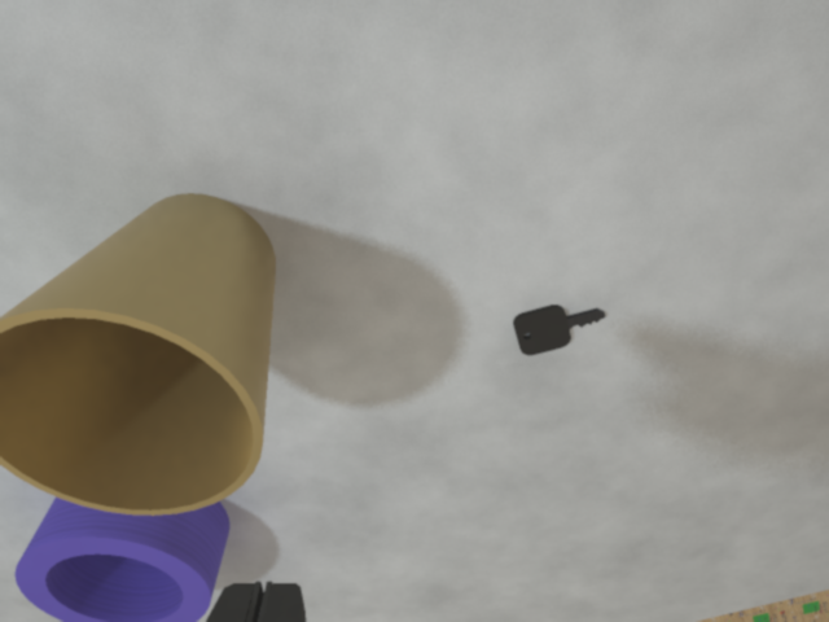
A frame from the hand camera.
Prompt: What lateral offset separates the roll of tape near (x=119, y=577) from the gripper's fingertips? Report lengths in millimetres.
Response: The left/right gap between the gripper fingers and the roll of tape measures 165 mm left.

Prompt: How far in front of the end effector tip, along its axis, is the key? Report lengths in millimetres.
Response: Projected onto the approach axis, the distance from the fingertips to the key comes to 174 mm.

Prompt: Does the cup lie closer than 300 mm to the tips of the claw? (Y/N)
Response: Y

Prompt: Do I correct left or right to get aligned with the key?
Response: From the hand's current position, the key is to the right.

